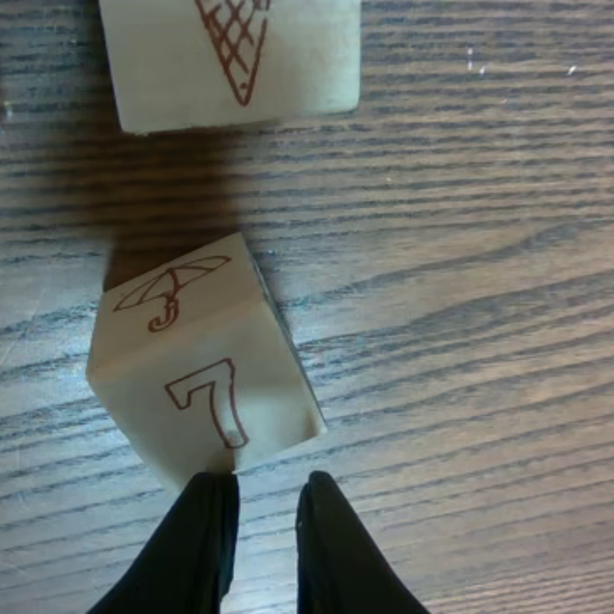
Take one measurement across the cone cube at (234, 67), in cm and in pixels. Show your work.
Actual span ≈ 3.0 cm
Edges: (110, 67), (359, 67)
Apparent span = 359 - 110 = 249 px
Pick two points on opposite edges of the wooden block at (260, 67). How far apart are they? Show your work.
Actual span ≈ 3.0 cm
Edges: (110, 67), (359, 67)
Apparent span = 359 - 110 = 249 px
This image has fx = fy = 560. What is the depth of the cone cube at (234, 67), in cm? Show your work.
Depth = focal length * actual span / apparent span = 560 * 3.0 / 249 = 6.7 cm
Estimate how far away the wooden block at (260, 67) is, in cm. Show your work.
Depth = focal length * actual span / apparent span = 560 * 3.0 / 249 = 6.7 cm
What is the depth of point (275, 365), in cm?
8.7
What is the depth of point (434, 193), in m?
0.109
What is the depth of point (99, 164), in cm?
9.8
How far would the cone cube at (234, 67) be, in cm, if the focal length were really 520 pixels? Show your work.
Depth = focal length * actual span / apparent span = 520 * 3.0 / 249 = 6.3 cm
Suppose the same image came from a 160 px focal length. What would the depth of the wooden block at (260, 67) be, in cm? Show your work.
Depth = focal length * actual span / apparent span = 160 * 3.0 / 249 = 1.9 cm
